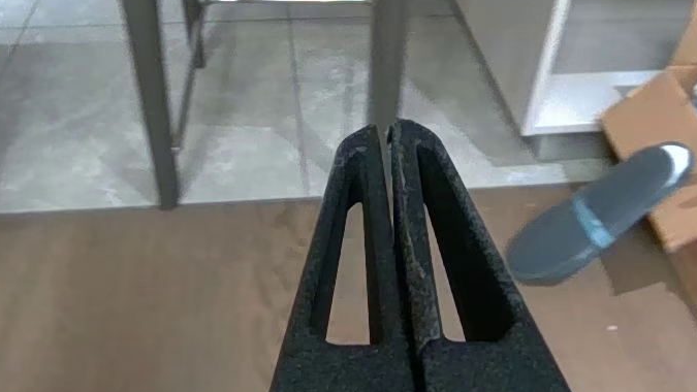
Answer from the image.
Relative to the camera, pixel (x=607, y=192) sits at a depth of 0.891 meters.
Relative to the camera, pixel (x=587, y=252) sits at a depth of 0.889 meters.
Relative to the camera, pixel (x=518, y=60) sits at a depth of 1.032 meters.
Relative to the camera, pixel (x=154, y=192) sits at a depth of 1.062 meters.
Relative to the camera, pixel (x=267, y=353) sits at a depth of 0.862 meters.
Relative to the camera, pixel (x=27, y=180) sits at a depth of 1.072 meters.
Seen from the camera, pixel (x=112, y=60) lies at a depth of 1.322 meters.
The estimated distance from pixel (x=154, y=192) to pixel (x=27, y=180) is 0.215 meters.
